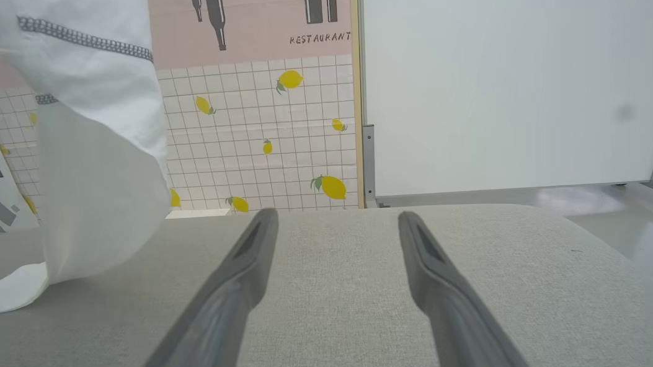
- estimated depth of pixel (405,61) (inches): 40
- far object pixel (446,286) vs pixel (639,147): pixel (639,147)
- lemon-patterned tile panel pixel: (265,129)
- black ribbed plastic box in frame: no
